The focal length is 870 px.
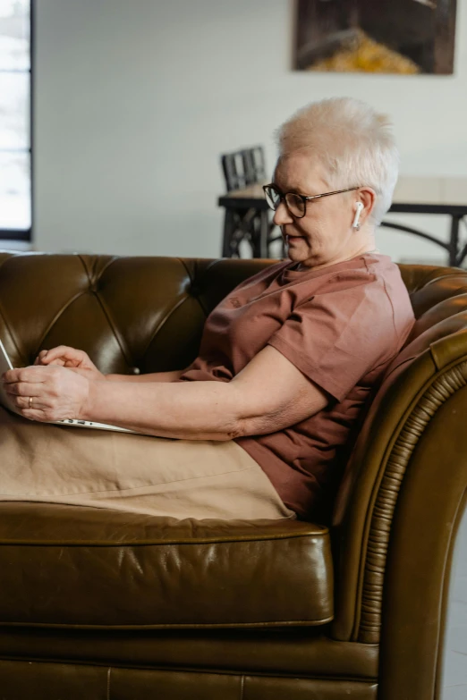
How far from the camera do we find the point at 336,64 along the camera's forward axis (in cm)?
587

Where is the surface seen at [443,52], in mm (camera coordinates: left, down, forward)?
(-1389, -1972, 5770)

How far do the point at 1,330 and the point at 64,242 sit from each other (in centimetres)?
454

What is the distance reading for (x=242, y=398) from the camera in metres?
1.40

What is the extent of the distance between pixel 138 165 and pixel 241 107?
83 cm

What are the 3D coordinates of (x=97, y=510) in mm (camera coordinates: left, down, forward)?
(220, 260, 1417)

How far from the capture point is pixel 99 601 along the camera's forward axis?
128 centimetres

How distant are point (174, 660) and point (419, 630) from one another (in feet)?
1.19

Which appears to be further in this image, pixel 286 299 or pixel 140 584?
pixel 286 299

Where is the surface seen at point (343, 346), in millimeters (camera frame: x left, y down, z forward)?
(-176, -6, 1402)

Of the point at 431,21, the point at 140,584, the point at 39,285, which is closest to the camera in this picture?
the point at 140,584

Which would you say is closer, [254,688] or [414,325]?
[254,688]

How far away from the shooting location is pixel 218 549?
129 centimetres

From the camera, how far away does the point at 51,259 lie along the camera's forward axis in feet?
6.58

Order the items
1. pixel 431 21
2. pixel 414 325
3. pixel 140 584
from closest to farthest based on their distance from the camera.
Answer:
1. pixel 140 584
2. pixel 414 325
3. pixel 431 21

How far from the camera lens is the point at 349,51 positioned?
585 centimetres

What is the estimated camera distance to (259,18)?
5.84 metres

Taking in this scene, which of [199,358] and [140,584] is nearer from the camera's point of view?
[140,584]

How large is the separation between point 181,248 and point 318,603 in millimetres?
5079

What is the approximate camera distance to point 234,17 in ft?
19.2

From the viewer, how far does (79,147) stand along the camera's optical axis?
6.17 m

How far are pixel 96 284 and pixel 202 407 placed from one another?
27.2 inches

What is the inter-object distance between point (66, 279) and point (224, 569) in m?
0.92
